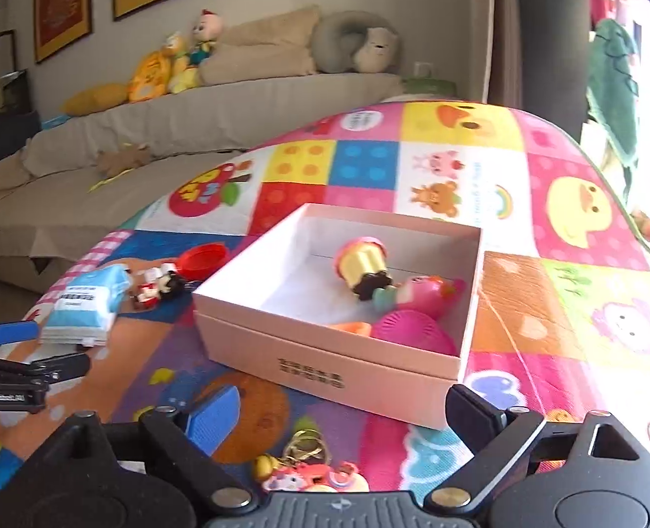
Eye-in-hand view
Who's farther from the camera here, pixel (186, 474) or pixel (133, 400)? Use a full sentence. Between pixel (186, 474) and pixel (133, 400), the greater distance from the camera belongs to pixel (133, 400).
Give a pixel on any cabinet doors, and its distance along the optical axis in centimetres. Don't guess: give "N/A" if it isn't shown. N/A
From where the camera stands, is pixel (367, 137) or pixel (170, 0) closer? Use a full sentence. Comparing pixel (367, 137) with pixel (170, 0), the nearer to the camera is pixel (367, 137).
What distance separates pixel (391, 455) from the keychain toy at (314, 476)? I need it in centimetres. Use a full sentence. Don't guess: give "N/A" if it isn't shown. The vector from pixel (391, 455) to the keychain toy at (314, 476) has a length of 5.6cm.
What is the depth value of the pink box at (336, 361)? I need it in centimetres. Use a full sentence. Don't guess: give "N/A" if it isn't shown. The depth of the pink box at (336, 361) is 22.8cm.
